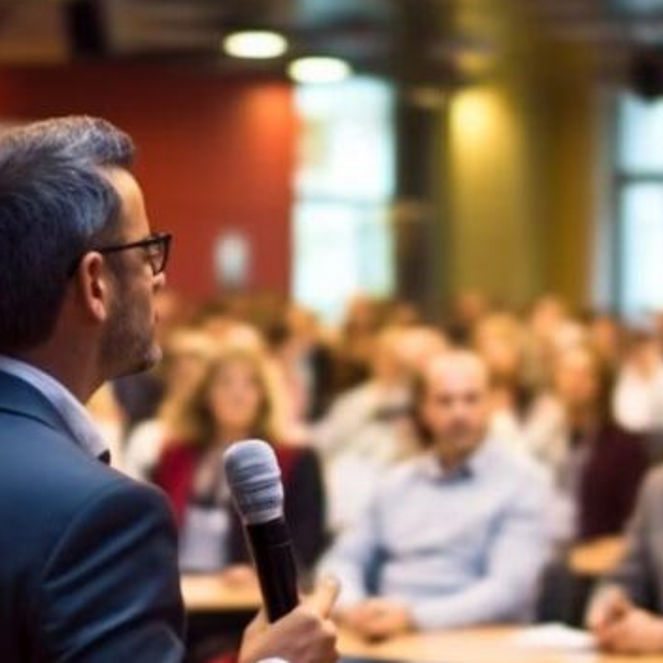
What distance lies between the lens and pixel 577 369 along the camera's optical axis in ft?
30.1

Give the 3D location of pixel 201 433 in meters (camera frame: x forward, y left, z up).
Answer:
(6.95, 0.38, -0.29)

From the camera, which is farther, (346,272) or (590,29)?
(346,272)

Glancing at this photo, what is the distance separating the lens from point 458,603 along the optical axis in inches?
233

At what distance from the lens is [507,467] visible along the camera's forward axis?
616 centimetres

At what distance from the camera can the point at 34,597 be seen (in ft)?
6.05

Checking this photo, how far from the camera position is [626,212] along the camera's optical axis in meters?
22.2

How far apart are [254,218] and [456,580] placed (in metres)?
12.3

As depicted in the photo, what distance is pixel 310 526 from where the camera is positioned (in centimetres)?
671

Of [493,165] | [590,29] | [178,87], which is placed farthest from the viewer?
[493,165]

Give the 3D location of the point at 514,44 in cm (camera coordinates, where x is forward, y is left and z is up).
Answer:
(1659, -126, 197)

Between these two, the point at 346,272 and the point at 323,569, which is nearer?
the point at 323,569

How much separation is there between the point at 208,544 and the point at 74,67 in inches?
421

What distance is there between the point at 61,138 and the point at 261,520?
0.41 meters

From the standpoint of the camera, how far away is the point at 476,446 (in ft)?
20.4

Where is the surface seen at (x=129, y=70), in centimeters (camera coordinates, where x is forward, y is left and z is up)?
(1731, 145, 187)

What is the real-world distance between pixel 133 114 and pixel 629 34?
4054 millimetres

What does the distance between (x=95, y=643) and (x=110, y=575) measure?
2.2 inches

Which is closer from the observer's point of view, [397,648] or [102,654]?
[102,654]

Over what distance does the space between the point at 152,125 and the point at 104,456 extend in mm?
15528

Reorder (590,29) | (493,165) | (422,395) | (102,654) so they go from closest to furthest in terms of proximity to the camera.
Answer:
(102,654), (422,395), (590,29), (493,165)

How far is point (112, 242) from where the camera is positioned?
200 cm

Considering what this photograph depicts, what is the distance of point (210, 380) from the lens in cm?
693
